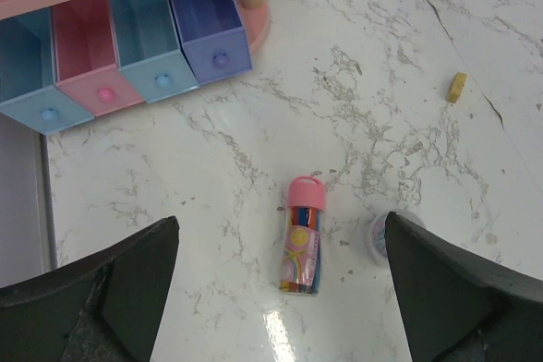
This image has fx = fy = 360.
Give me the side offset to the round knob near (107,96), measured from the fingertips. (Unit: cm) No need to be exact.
Approximately 21cm left.
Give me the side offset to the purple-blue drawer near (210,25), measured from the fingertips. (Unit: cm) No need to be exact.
Approximately 10cm left.
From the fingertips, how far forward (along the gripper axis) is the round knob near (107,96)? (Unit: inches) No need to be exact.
Estimated 11in.
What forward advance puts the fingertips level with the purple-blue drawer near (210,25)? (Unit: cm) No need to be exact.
41cm in the pointing direction.
